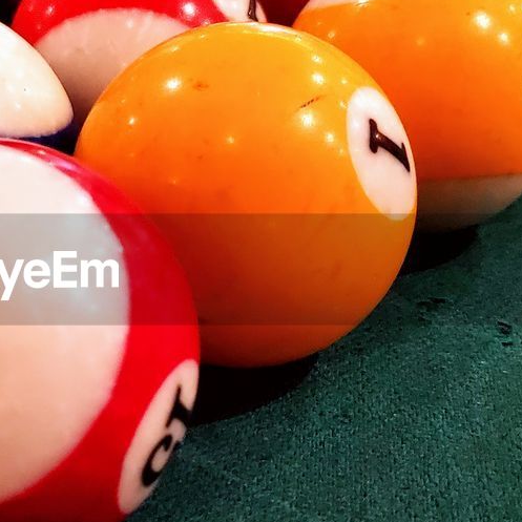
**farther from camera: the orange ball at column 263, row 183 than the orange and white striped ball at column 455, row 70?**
no

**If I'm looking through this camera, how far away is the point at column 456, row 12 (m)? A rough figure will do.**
0.29 m

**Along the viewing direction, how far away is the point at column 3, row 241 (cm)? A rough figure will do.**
22 cm

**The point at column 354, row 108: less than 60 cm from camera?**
yes

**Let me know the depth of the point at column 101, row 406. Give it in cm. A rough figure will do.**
22 cm

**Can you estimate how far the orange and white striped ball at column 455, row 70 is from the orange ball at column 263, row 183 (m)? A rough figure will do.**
0.06 m

